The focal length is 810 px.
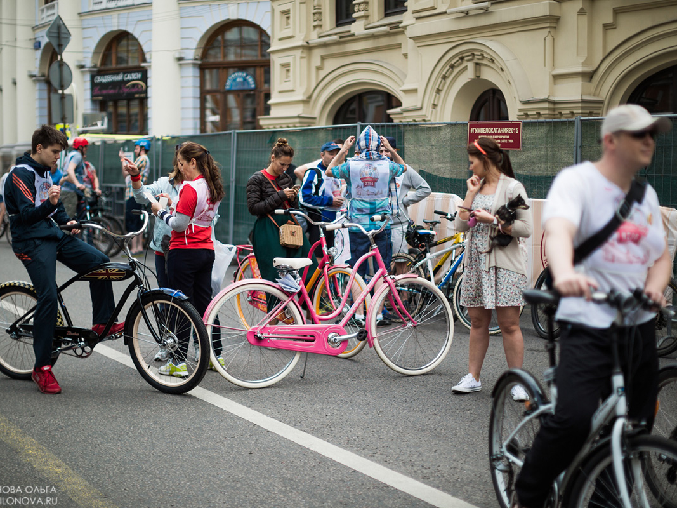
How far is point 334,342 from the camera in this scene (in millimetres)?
6203

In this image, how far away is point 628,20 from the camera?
12.1 meters

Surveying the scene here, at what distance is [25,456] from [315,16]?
1496 cm

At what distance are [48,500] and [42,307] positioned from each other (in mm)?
2134

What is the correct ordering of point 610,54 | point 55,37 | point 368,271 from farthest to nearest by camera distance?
point 55,37 > point 610,54 > point 368,271

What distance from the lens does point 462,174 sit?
10.0m

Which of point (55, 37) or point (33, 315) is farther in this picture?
point (55, 37)

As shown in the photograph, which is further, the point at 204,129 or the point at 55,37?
the point at 204,129

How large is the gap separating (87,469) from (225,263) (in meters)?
2.71

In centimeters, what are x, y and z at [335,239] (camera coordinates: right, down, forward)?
(-3, -15, 832)

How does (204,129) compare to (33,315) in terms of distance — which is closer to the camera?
(33,315)

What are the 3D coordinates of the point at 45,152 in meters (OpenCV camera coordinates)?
(-2.12, -0.74, 5.79)

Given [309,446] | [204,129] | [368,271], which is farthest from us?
[204,129]

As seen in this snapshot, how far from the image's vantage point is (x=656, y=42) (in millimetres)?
11787

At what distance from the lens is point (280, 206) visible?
7.78 metres

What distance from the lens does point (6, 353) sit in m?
6.29

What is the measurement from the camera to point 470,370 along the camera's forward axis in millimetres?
5920

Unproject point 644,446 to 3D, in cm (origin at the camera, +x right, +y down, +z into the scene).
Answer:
(106, 67, 282)

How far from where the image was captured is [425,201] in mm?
9989

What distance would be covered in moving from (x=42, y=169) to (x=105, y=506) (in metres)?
2.93

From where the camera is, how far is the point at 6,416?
5.29 metres

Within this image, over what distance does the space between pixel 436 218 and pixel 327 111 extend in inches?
362

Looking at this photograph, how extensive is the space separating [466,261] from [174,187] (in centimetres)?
269
